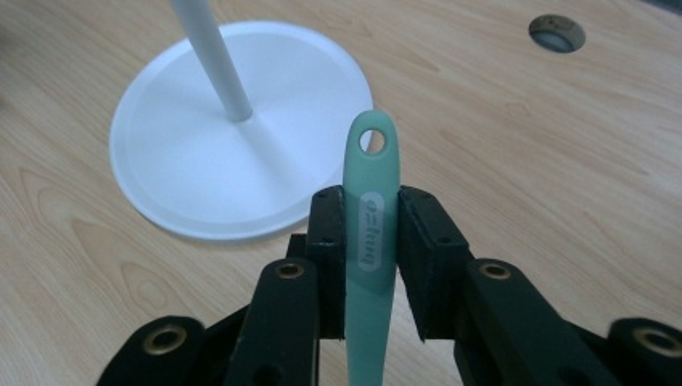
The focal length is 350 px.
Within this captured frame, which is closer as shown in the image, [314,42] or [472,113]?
[472,113]

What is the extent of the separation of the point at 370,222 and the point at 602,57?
0.33 meters

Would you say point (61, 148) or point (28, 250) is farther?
point (61, 148)

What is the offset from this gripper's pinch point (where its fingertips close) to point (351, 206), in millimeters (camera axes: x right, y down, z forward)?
(-6, -2, -9)

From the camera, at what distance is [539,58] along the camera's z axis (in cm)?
30.7

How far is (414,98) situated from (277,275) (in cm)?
25.4

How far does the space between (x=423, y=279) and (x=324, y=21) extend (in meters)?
0.32

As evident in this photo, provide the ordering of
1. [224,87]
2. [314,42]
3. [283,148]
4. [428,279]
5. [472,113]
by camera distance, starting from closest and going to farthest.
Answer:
[428,279] < [224,87] < [283,148] < [472,113] < [314,42]

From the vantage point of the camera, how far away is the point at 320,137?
0.27m

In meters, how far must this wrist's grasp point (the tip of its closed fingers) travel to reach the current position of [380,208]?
0.01

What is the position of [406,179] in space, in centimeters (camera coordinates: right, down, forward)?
(4.9, -1.0, 26.2)

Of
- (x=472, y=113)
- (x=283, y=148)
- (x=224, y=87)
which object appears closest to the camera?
(x=224, y=87)

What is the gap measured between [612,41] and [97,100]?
1.512 ft

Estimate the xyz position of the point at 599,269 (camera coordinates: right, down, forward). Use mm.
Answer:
(171, 51, 229)

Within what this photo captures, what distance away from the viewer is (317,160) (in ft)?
0.85

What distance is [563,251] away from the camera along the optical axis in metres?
0.23

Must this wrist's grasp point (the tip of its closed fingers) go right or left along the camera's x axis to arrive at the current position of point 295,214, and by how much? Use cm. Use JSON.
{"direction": "left", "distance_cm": 4.0}

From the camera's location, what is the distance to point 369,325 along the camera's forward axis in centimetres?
12.3

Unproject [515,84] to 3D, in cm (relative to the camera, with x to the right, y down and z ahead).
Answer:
(14.9, -9.2, 29.5)

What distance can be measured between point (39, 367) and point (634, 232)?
1.302ft

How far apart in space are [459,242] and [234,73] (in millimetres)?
210

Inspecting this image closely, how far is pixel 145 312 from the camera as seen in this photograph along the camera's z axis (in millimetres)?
227

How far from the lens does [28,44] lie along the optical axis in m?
0.34

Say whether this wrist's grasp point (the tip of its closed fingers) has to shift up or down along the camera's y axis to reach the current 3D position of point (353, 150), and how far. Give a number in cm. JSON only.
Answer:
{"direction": "up", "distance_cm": 1.9}

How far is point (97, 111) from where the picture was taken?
0.30 metres

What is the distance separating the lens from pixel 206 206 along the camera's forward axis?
0.811 feet

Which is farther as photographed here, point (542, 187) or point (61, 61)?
point (61, 61)
